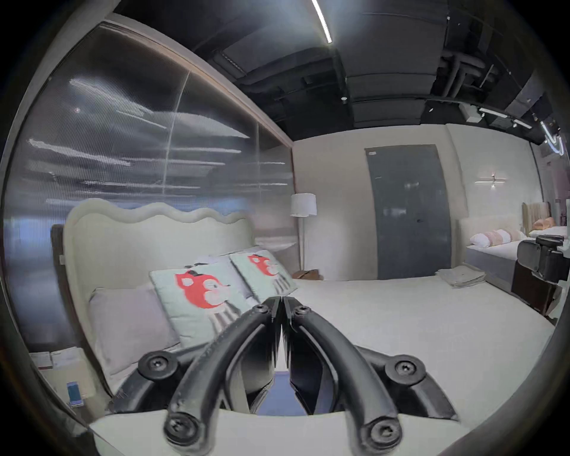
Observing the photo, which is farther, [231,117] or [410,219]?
[410,219]

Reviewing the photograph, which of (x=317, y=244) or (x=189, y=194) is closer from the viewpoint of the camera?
(x=189, y=194)

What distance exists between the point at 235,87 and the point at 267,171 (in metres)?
1.23

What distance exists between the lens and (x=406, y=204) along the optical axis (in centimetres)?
233.8

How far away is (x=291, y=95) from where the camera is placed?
283.1cm

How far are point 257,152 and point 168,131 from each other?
1279mm

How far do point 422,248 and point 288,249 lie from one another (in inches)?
89.74

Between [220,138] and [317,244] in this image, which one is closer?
[220,138]

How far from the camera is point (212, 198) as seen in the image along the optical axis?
1292mm

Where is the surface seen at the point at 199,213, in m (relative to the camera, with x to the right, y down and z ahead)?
(-0.627, -0.108, 1.130)

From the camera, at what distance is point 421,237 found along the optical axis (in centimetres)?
221.9

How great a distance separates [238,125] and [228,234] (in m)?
1.29

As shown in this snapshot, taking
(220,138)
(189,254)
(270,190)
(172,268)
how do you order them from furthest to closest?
1. (270,190)
2. (220,138)
3. (189,254)
4. (172,268)

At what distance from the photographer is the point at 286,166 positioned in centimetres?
289.0

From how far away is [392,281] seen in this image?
1065 mm

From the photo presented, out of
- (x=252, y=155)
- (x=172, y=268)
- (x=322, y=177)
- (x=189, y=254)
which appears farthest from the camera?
(x=322, y=177)

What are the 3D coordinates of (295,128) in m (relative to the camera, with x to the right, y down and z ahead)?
(0.212, -2.103, 3.175)

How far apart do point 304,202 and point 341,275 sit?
4.868ft

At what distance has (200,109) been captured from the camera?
1172 millimetres

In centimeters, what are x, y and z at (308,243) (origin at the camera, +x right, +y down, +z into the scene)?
(41.9, 28.2, 303.1)

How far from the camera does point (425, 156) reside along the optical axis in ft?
6.99

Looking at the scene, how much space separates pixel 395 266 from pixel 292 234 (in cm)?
185.7

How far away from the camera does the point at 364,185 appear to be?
8.662 feet
